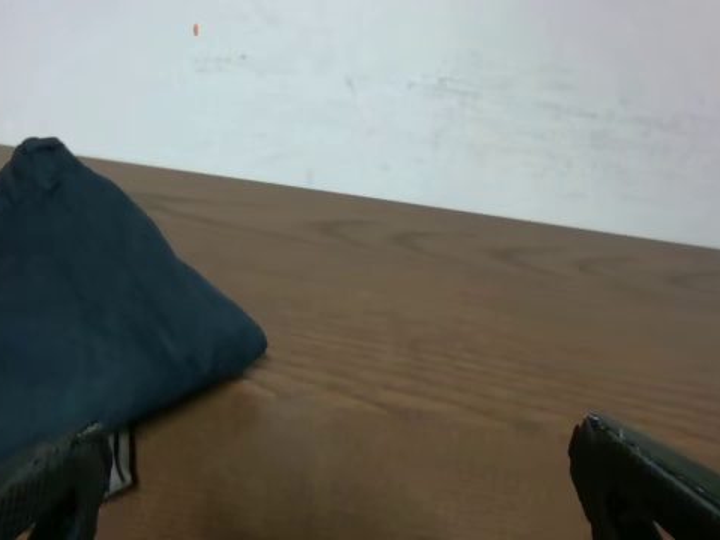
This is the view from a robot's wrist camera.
How much farther away does point (x=426, y=63) sit than point (x=267, y=449)? -> The gap is 25.3 cm.
How much farther away does point (x=212, y=69) sit than point (x=503, y=507)? -> The gap is 26.7 cm.
How much farther away does point (x=713, y=279) sit than point (x=560, y=485)? -> The gap is 27.1 cm.
Report the depth value at point (x=182, y=380). -> 27.6 cm, roughly.
Say how far point (x=267, y=449) is from point (x=182, y=380). -> Best guess: 6.4 cm.
What is the distance between point (x=503, y=507) and point (x=713, y=279), measured point to point? -> approx 45.1 cm
